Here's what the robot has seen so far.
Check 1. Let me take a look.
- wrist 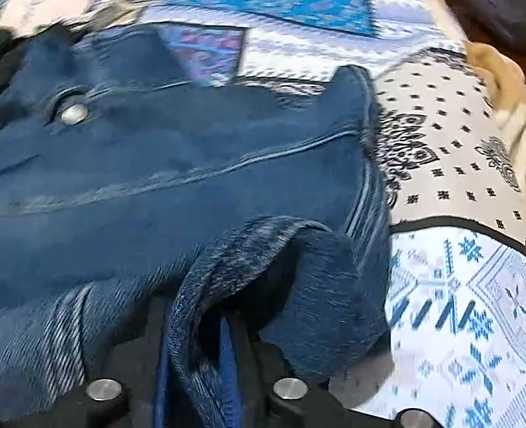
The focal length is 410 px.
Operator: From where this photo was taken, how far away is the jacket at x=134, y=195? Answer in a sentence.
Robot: It's about 0.245 metres away.
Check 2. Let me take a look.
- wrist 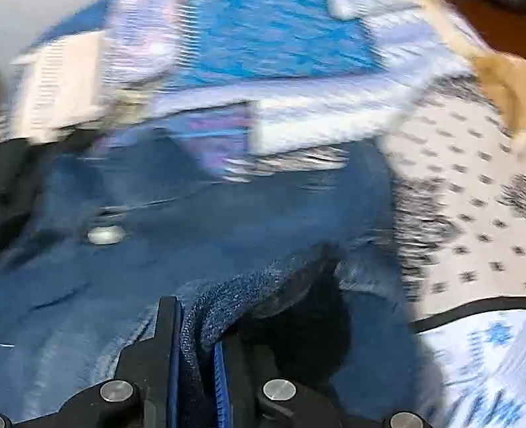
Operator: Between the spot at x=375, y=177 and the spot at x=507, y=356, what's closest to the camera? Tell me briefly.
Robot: Closer: the spot at x=507, y=356
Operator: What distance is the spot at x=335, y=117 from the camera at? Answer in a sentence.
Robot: It's 0.378 metres away.
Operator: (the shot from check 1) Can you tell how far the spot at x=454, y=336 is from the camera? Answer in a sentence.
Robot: It's about 0.150 metres away.
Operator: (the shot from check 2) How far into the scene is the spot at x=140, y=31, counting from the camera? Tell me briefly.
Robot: Maybe 0.620 metres.
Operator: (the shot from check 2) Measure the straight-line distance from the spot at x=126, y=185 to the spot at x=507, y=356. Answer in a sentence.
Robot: It comes to 0.320 metres.
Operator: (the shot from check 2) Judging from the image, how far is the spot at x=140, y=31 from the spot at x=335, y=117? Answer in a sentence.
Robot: The distance is about 0.421 metres.
